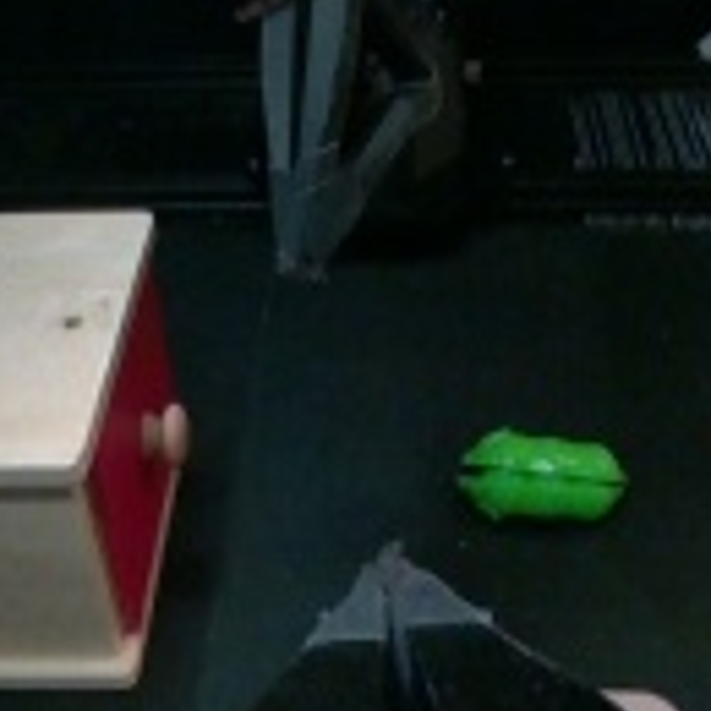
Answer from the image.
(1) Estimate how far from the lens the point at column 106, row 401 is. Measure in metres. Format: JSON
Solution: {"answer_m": 0.389}
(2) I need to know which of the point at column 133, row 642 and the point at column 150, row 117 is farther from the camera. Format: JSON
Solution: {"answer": "point at column 150, row 117"}
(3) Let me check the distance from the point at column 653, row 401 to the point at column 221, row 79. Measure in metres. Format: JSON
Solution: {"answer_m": 0.498}
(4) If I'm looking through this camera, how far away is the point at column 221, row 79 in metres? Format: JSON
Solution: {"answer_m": 0.858}
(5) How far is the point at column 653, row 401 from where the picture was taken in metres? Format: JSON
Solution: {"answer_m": 0.549}
